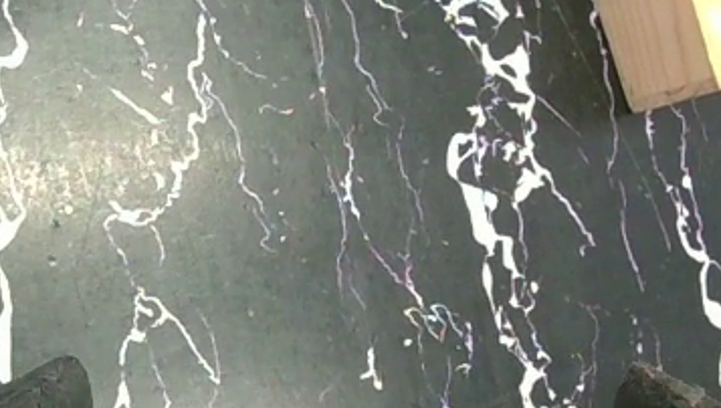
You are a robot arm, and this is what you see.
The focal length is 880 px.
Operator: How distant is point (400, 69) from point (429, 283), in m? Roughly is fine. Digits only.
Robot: 0.09
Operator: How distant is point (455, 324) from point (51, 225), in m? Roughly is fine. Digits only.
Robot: 0.16
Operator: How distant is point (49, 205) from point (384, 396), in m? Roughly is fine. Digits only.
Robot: 0.14
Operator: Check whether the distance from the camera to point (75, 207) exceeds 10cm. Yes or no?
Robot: yes
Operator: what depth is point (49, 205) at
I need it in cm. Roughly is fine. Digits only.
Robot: 27
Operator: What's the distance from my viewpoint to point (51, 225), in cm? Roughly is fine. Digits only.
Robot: 27
